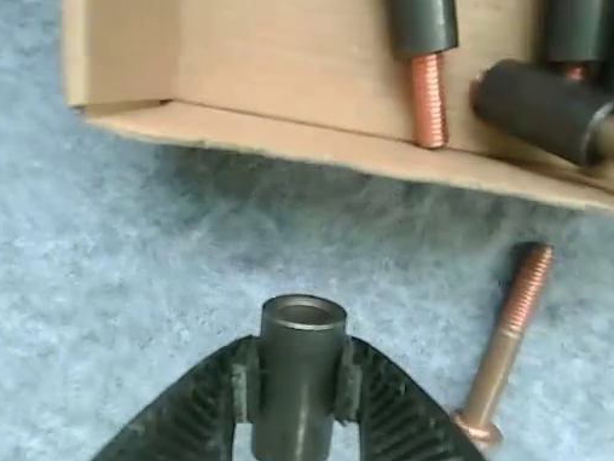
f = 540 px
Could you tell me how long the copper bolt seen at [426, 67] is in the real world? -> ~0.024 meters
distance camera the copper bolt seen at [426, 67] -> ~0.143 meters
